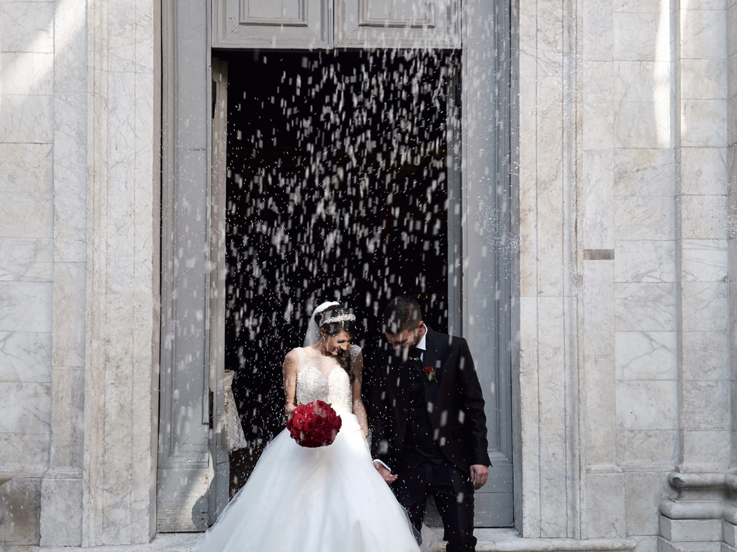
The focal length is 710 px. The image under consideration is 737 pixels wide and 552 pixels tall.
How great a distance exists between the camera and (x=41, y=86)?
5270mm

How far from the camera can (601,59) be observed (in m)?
5.38

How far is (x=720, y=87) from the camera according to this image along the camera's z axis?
5412mm

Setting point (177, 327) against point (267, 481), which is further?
point (177, 327)

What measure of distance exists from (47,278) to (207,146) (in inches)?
61.5

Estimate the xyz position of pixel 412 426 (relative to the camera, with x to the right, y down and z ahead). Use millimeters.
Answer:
(282, 974, 4635)

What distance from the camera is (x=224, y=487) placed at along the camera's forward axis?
5.41 metres

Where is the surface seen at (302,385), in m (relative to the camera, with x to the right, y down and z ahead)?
(-0.48, 0.79, 5.12)

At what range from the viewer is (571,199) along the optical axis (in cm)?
531

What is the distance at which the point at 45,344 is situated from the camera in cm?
522

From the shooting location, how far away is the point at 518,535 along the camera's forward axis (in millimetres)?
5341

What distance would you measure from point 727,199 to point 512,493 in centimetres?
274

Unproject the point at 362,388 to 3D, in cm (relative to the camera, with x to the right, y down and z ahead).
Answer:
(-4, 83, 525)

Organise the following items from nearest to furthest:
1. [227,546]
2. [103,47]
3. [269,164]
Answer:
[227,546]
[103,47]
[269,164]

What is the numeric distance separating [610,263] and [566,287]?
0.37 meters

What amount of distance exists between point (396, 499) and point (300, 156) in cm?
772

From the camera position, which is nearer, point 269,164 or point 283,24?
point 283,24

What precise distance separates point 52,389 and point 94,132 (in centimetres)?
189

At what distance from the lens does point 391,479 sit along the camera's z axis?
462cm

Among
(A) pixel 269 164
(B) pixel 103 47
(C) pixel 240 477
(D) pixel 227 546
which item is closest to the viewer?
(D) pixel 227 546

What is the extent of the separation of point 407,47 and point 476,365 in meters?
2.60

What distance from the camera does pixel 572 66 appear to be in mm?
5349

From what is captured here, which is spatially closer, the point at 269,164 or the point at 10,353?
the point at 10,353
